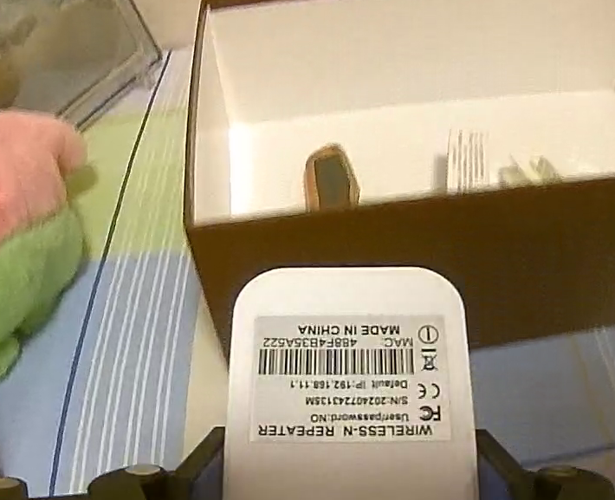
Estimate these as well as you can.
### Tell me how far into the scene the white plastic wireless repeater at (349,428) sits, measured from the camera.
0.133 m

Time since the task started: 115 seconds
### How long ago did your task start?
My task started 115 seconds ago.

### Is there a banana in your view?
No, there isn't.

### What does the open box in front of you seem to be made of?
Cardboard

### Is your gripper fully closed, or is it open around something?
My gripper is partly open, with its jaws on either side of a white device.

